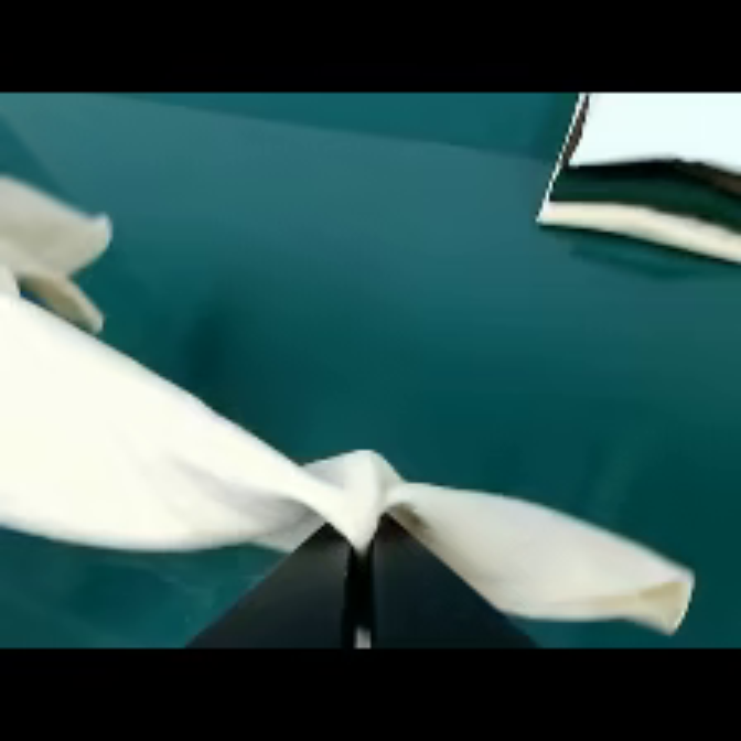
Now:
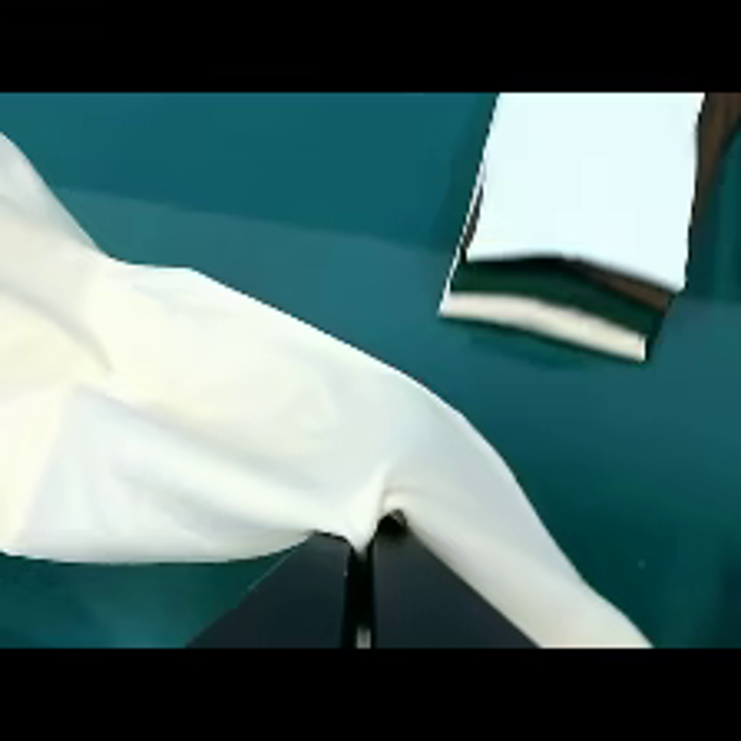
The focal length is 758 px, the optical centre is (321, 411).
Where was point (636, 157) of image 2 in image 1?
out of view
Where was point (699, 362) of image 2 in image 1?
out of view
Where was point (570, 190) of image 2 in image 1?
out of view
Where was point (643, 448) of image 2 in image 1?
out of view
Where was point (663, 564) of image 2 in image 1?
out of view
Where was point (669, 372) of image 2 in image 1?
out of view
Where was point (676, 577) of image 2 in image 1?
out of view
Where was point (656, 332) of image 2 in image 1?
out of view
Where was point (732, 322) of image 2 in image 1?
out of view
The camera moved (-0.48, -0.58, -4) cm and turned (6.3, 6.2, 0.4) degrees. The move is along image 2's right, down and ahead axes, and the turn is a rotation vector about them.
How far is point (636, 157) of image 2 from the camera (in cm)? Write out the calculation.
Match in image 1: out of view, so can't triangulate
Estimated depth ≈ 65.3 cm
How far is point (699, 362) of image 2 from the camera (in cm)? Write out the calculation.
Match in image 1: out of view, so can't triangulate
Estimated depth ≈ 63.2 cm
